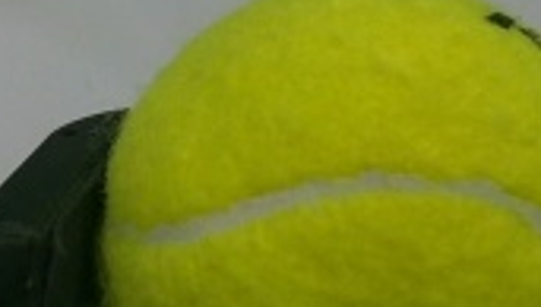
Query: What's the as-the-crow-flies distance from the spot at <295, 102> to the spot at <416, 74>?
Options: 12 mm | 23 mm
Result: 12 mm
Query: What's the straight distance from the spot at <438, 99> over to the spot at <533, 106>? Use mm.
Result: 10 mm.
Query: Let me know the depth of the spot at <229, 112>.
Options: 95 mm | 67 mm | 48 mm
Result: 67 mm
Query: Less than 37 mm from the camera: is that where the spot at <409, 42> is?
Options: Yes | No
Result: No
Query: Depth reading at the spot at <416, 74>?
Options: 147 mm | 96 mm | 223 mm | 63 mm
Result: 63 mm
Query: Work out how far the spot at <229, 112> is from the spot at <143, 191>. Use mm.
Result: 13 mm.
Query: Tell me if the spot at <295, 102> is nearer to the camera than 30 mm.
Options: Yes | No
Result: No
